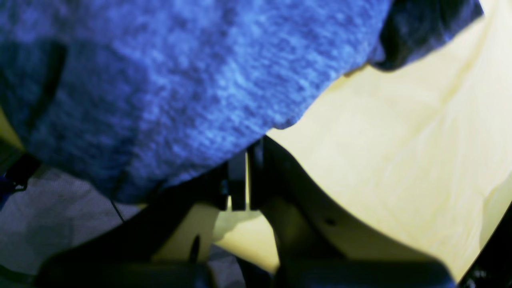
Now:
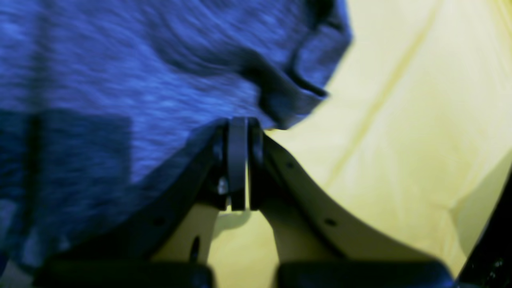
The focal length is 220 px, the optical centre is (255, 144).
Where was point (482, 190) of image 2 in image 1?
out of view
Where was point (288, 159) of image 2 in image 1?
on the gripper
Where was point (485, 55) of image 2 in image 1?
out of view
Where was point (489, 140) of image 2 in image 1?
out of view
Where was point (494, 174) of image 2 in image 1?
out of view
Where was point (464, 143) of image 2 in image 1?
out of view
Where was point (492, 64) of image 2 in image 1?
out of view
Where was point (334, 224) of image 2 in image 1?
on the gripper
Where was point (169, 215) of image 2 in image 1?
on the gripper
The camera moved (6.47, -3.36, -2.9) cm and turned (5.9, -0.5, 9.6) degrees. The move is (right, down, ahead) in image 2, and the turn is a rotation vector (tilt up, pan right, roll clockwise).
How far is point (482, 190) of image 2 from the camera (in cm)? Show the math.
Same point in image 1: out of view, so can't triangulate
Estimated depth ~ 33.1 cm
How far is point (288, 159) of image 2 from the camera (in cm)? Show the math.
Same point in image 1: it moves with the camera, so can't triangulate
Estimated depth ~ 8.7 cm
